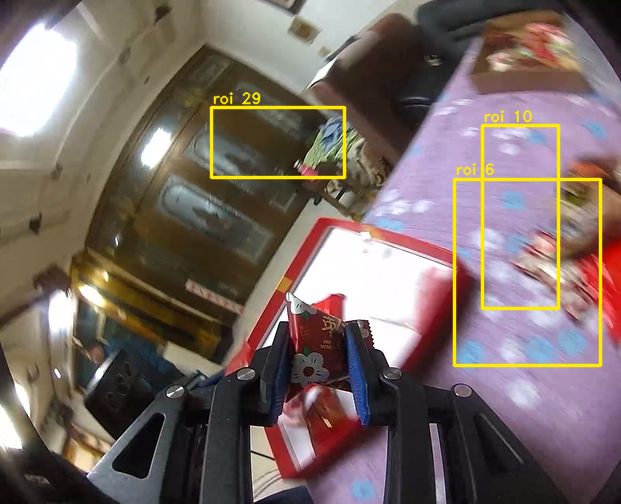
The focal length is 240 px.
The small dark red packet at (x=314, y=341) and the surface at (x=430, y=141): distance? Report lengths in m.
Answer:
0.31 m
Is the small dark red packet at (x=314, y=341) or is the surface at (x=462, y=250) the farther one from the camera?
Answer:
the surface at (x=462, y=250)
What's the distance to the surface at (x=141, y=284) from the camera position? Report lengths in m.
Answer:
2.47 m
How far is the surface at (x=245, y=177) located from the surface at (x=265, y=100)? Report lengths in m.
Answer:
1.06 m
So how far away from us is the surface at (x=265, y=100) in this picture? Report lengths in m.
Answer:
2.43 m
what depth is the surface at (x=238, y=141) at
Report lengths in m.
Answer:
2.49 m
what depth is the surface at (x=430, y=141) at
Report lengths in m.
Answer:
0.27 m
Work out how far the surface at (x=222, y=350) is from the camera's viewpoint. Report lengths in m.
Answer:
2.86 m
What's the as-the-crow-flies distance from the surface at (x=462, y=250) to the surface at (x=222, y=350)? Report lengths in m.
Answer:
3.22 m
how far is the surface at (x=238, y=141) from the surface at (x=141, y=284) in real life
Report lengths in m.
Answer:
2.18 m
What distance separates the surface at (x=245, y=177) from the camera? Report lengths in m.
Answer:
2.66 m
